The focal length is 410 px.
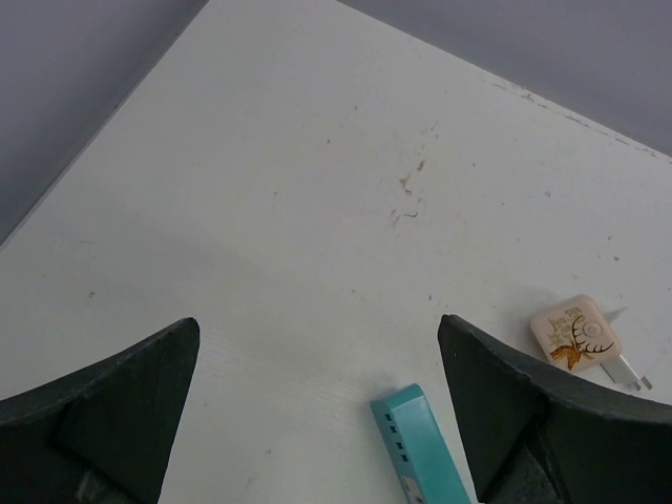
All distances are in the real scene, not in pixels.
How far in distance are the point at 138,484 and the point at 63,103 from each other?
40.0 cm

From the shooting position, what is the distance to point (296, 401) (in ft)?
1.106

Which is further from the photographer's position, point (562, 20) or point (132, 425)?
point (562, 20)

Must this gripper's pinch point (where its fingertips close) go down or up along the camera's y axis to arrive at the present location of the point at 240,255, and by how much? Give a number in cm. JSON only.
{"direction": "up", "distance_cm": 2.4}

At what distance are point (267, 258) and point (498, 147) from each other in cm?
31.8

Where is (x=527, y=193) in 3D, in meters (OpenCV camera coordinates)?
(0.219, -0.073, 0.482)

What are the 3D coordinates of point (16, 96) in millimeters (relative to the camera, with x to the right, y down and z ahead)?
(-267, -130, 331)

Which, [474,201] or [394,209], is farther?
[474,201]

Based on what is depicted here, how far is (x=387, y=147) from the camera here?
46.2cm

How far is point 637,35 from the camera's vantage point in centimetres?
49.1

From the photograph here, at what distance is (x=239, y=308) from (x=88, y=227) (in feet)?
0.492

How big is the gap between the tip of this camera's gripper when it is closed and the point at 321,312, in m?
0.225

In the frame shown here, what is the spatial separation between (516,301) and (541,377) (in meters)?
0.359

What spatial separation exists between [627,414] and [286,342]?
0.309 metres

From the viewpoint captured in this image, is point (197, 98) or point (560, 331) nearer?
point (560, 331)

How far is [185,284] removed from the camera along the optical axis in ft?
1.161

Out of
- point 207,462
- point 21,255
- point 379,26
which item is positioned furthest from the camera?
point 379,26

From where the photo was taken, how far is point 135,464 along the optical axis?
3.95 inches

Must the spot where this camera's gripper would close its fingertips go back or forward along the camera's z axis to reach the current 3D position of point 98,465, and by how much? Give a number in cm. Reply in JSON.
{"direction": "back", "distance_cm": 6.3}

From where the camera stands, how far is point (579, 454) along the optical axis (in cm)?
6.5

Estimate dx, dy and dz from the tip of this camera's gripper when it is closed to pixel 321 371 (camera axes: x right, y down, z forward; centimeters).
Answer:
(-1.0, 7.5, 20.3)

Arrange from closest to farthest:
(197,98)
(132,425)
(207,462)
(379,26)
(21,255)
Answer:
(132,425)
(207,462)
(21,255)
(197,98)
(379,26)

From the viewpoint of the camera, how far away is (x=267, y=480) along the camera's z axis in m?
0.310

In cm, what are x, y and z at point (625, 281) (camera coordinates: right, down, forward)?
(32.3, 3.0, 46.3)

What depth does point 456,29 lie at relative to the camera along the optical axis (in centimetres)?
55.9

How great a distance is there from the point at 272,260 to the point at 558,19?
1.529 feet

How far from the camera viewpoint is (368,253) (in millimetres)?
404
